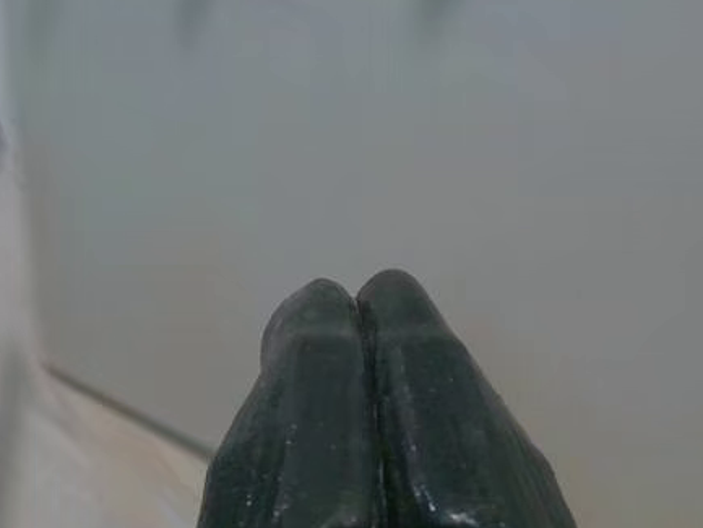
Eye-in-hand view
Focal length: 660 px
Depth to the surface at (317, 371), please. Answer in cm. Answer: Its depth is about 6.9 cm.
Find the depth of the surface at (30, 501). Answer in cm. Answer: About 24.8 cm from the camera.
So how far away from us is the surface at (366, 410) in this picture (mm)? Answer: The camera is 67 mm from the surface at (366, 410).
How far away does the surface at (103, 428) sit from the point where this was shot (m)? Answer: The camera is 0.208 m from the surface at (103, 428).
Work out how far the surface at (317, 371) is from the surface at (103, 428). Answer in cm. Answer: About 16.4 cm.
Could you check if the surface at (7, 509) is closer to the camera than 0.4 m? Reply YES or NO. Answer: YES
